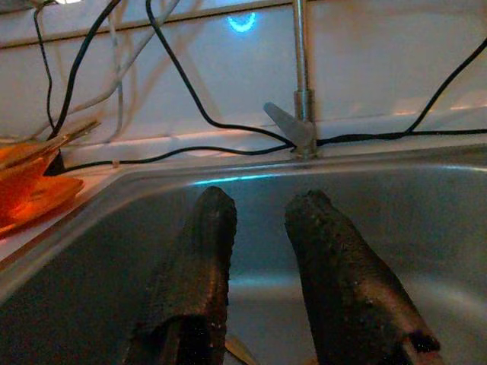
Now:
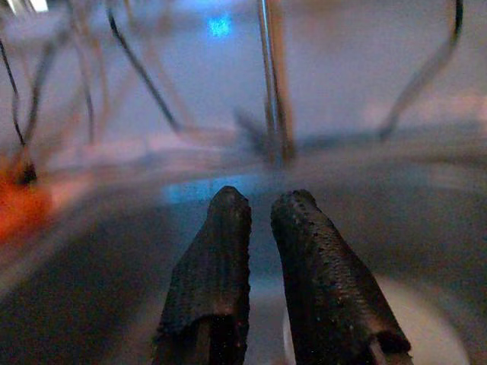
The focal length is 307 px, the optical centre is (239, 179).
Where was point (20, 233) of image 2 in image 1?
[52, 217]
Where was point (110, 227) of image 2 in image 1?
[138, 215]
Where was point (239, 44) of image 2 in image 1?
[267, 36]
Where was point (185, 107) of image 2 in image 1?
[212, 100]
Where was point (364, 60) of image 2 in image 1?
[394, 51]
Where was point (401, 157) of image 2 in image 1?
[435, 148]
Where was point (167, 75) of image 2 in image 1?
[195, 68]
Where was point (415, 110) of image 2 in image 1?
[448, 103]
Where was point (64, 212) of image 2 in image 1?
[93, 200]
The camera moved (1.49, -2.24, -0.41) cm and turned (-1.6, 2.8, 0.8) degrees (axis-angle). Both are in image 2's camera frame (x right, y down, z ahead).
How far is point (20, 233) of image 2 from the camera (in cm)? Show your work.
Match in image 1: (52, 217)
Lens distortion: small
With the camera's turn undone = (52, 217) rotated by (1.6, -2.8, -0.8) degrees = (32, 212)
Disparity in y = 212 - 233 = -21 px
Pixels from centre = 212 - 179 = 33 px
Depth = (focal length * move down - pixels from centre * move ahead) / disparity = (307 * (-2.24) - 33 * (-0.41)) / (-21) = (-687.68 - (-13.53)) / (-21) = -674.15 / (-21) = 32.1 cm
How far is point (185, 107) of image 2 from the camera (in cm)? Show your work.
Match in image 1: (212, 100)
Lens distortion: small
With the camera's turn undone = (212, 100) rotated by (1.6, -2.8, -0.8) degrees = (195, 91)
Disparity in y = 91 - 107 = -16 px
Pixels from centre = 91 - 179 = -88 px
Depth = (focal length * move down - pixels from centre * move ahead) / disparity = (307 * (-2.24) - (-88) * (-0.41)) / (-16) = (-687.68 - 36.08) / (-16) = -723.76 / (-16) = 45.2 cm
